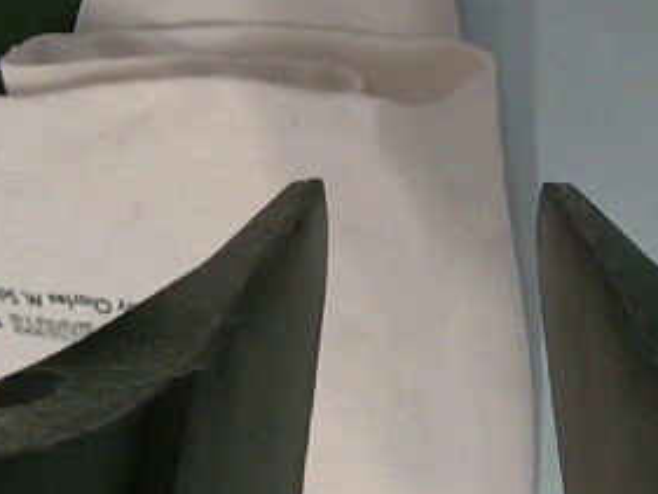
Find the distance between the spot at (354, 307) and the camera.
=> approx. 22.7 centimetres
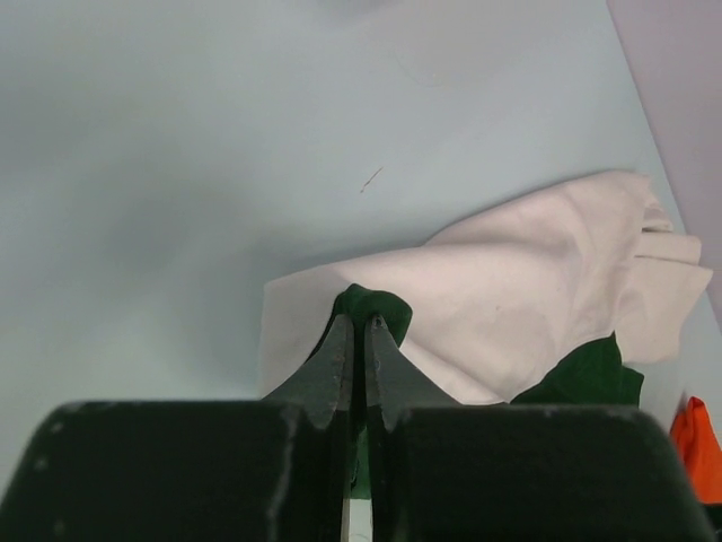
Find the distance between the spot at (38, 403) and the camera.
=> approx. 18.3 centimetres
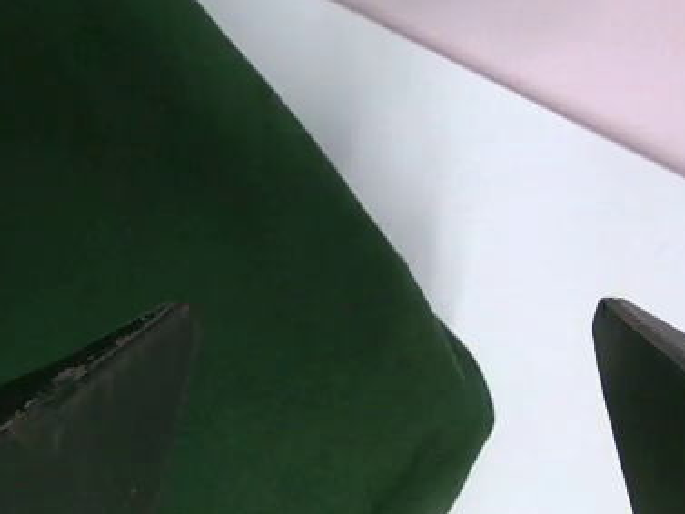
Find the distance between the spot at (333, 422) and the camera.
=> approx. 19.3 centimetres
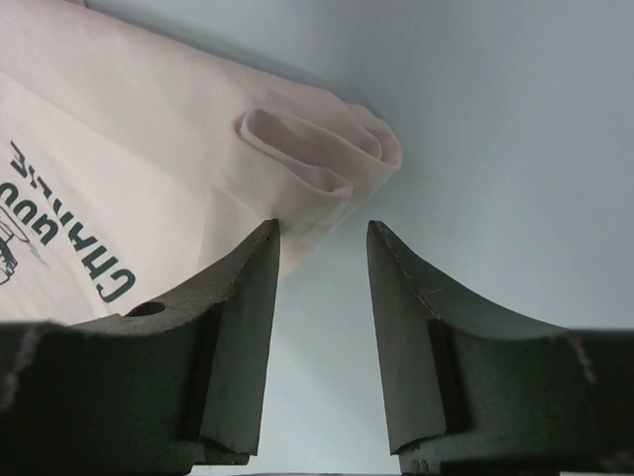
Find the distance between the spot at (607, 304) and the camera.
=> approx. 14.4 centimetres
